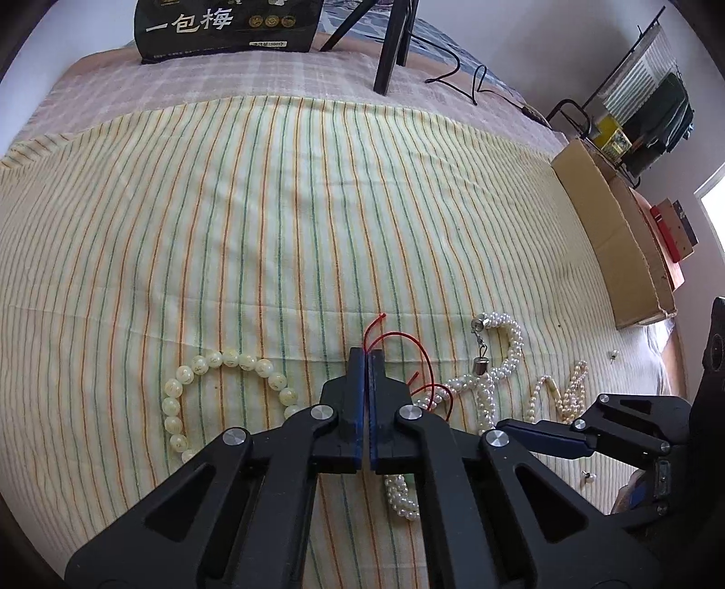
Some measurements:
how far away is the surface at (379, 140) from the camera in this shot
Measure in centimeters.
Depth: 19.3 centimeters.
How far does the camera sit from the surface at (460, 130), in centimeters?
About 23.9 centimeters from the camera.
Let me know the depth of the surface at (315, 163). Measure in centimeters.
About 16.2 centimeters from the camera.
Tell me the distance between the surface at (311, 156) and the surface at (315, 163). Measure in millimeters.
roughly 7 millimeters
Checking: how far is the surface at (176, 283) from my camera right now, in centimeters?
It's about 10.7 centimeters away.
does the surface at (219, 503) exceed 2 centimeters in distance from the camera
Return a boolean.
true
